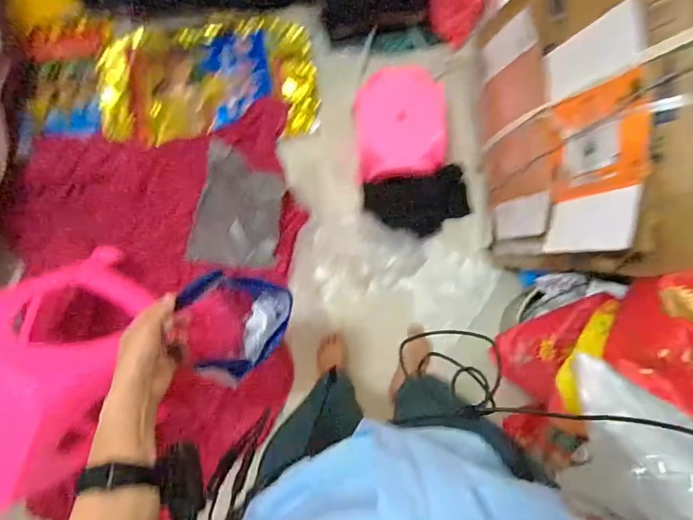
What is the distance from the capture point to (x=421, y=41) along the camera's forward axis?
128.2 cm

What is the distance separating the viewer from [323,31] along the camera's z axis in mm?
1333

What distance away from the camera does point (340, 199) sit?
1205mm

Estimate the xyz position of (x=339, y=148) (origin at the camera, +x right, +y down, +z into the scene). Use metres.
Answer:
(-0.019, -0.307, 1.196)

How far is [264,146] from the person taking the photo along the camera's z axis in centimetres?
124.8

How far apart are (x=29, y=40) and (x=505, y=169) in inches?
53.63

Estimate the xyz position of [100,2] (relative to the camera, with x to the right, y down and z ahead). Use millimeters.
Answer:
(-718, -753, 1264)

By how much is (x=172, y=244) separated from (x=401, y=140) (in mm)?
731

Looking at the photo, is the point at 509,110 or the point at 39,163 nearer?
the point at 509,110

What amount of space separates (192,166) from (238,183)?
217 mm

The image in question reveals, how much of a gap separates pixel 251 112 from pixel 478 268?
810 mm

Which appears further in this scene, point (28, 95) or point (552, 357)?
point (28, 95)

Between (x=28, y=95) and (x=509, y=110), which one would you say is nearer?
(x=509, y=110)

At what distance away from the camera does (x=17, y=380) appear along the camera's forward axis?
1.040m

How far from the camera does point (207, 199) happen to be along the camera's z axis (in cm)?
119.5

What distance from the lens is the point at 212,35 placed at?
4.289ft

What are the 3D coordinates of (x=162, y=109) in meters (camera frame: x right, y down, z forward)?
(-0.551, -0.451, 1.299)

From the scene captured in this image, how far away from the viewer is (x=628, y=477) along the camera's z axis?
59.2 cm

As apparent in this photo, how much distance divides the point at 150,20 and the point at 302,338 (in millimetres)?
1048

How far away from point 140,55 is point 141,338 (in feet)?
3.776

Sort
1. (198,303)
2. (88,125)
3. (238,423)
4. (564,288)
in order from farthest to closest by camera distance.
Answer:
1. (88,125)
2. (564,288)
3. (198,303)
4. (238,423)

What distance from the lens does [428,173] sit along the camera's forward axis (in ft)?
3.760

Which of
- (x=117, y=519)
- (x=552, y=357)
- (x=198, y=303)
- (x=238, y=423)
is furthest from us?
(x=552, y=357)
